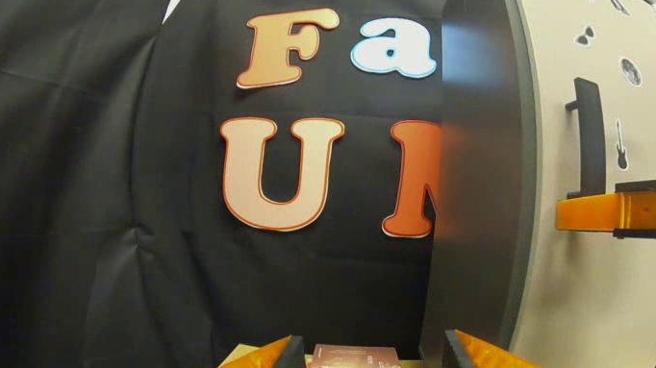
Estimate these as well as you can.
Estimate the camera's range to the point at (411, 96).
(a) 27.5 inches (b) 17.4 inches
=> a
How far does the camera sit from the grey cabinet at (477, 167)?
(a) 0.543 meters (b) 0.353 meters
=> b
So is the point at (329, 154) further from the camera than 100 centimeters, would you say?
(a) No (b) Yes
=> a
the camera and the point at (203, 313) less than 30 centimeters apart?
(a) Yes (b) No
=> b
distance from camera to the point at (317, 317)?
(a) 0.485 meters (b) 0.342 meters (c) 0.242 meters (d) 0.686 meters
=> d
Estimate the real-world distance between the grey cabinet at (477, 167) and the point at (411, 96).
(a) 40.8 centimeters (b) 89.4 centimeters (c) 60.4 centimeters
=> a
